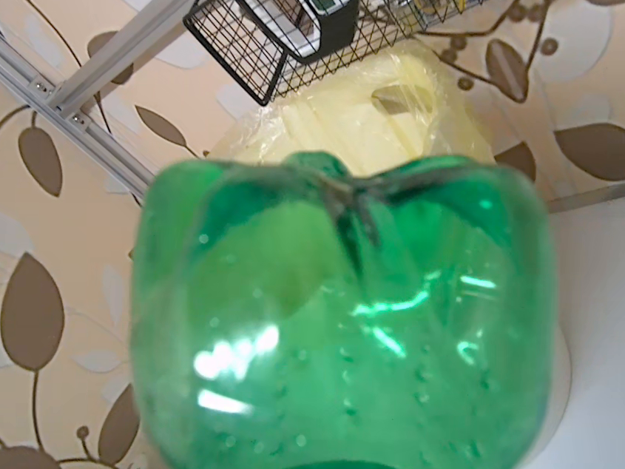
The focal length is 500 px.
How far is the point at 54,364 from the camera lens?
28.64 inches

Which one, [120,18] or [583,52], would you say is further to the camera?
[120,18]

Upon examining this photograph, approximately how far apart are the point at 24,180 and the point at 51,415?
1.037 feet

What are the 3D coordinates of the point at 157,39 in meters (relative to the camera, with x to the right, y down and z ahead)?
(-0.177, -0.210, 0.596)

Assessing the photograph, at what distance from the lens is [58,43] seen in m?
0.70

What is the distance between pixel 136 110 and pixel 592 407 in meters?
0.68

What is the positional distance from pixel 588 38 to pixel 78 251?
28.43 inches

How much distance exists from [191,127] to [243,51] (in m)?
0.36

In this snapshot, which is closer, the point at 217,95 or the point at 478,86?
the point at 478,86

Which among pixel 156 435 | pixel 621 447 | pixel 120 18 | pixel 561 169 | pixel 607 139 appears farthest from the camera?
pixel 120 18

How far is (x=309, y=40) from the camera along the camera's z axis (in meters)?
0.38

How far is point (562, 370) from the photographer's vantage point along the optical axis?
44.0 centimetres

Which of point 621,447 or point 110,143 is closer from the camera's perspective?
point 621,447

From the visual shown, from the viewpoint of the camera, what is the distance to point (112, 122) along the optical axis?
793 millimetres

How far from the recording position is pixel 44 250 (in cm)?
74.8

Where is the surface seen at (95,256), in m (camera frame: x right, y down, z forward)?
(-0.337, 0.034, 0.799)

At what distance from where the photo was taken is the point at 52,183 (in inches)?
30.52

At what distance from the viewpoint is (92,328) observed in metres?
0.78

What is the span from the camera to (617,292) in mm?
470

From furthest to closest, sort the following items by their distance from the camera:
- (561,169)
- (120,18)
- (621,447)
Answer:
(120,18) → (561,169) → (621,447)

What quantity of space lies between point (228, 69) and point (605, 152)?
418 mm

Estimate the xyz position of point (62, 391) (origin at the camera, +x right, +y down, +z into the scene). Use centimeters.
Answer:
(-35.6, 21.3, 72.8)

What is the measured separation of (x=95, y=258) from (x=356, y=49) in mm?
588
